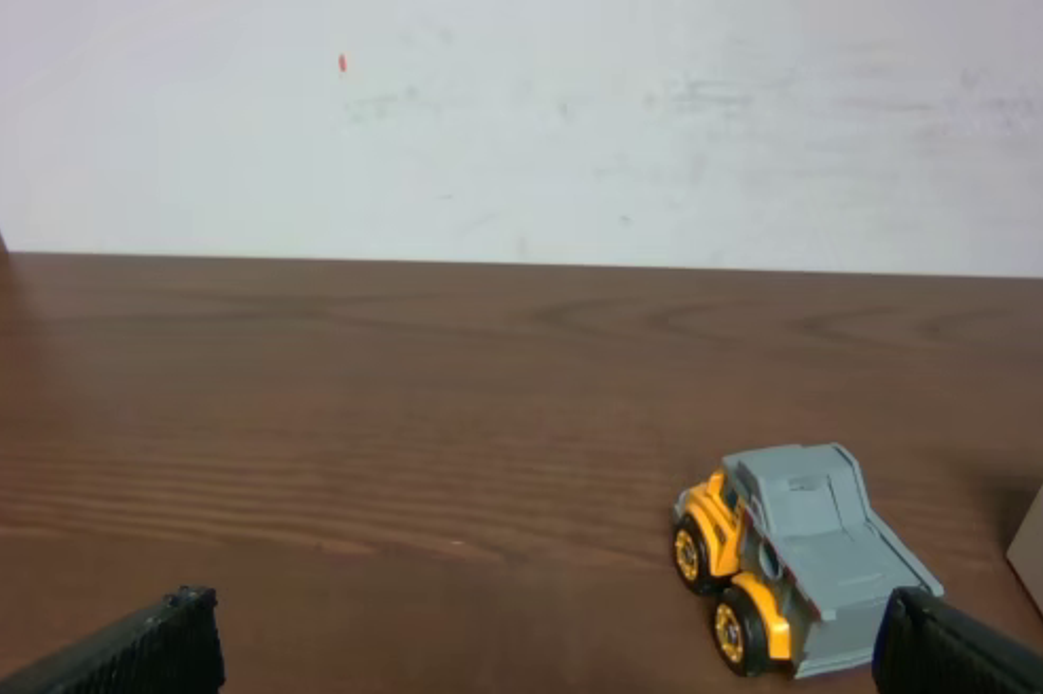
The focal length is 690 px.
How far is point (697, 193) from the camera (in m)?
0.573
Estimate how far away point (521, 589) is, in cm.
31.2
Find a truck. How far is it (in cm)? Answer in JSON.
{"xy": [790, 549], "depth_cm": 24.7}
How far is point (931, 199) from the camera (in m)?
0.556
